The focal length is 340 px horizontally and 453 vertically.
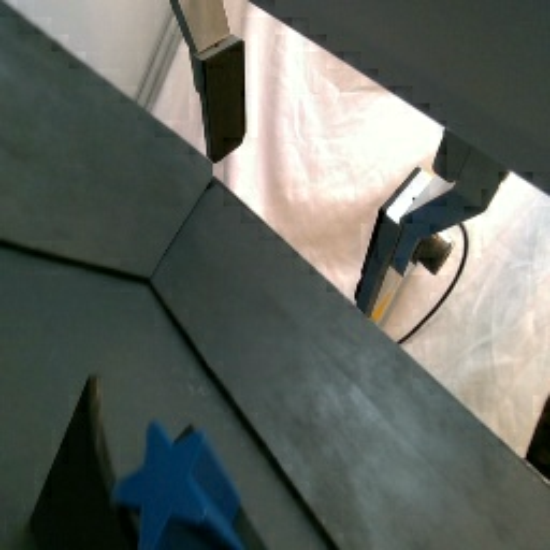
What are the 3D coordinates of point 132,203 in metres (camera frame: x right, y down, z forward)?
(-0.198, -0.081, 0.487)

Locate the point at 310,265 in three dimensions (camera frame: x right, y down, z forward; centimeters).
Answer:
(6.4, -1.4, 51.8)

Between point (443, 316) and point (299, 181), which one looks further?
point (299, 181)

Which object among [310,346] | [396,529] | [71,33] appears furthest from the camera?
[71,33]

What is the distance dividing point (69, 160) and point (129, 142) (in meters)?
0.10

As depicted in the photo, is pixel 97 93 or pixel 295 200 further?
pixel 295 200

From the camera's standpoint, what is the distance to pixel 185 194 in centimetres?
58.4

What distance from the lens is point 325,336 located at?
1.462 ft

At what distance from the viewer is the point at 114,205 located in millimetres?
462

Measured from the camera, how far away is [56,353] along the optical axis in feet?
0.95

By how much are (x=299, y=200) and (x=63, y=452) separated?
1.799 feet

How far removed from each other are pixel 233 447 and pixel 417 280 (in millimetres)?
361

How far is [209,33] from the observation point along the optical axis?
0.12m

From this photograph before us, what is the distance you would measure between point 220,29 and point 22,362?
0.25 metres

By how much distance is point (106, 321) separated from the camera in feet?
1.22

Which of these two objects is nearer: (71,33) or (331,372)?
(331,372)

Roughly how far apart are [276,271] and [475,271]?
0.933 feet

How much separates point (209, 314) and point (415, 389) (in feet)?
0.90

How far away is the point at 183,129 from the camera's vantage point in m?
0.89

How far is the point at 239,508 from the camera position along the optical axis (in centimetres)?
23.2

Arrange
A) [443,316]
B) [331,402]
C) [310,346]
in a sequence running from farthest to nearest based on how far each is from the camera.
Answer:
1. [443,316]
2. [310,346]
3. [331,402]

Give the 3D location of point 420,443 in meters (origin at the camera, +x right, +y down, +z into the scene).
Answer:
(0.167, 0.137, 0.368)

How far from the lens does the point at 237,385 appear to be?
0.40 metres
